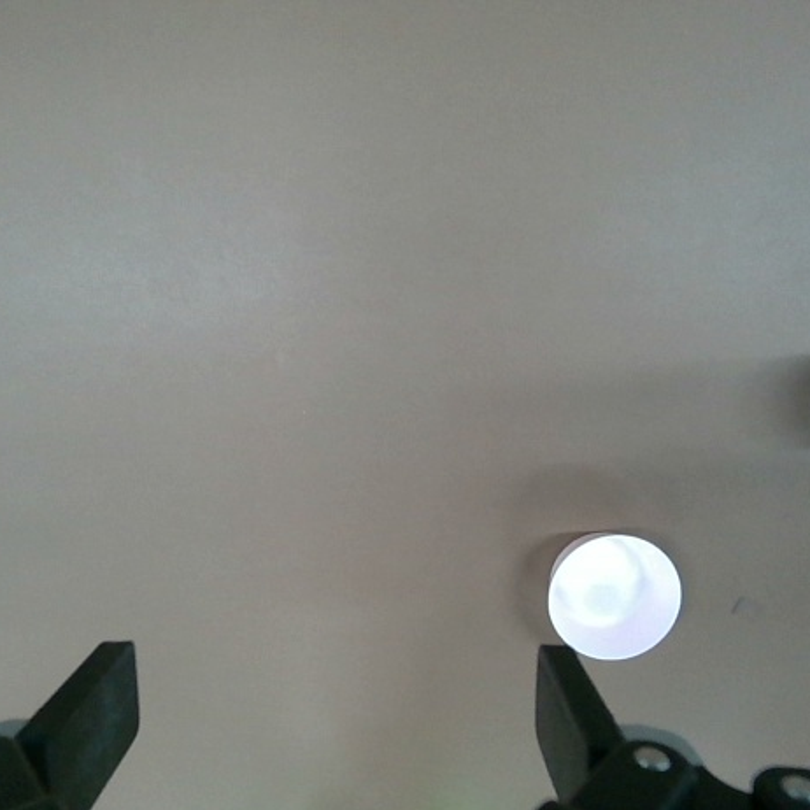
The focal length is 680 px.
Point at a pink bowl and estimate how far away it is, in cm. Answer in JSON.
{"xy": [616, 596], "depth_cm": 64.4}
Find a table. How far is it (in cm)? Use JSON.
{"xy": [337, 675], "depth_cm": 67.7}
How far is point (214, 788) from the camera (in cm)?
70.2
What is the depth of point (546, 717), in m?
0.139
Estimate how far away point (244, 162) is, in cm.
59.6
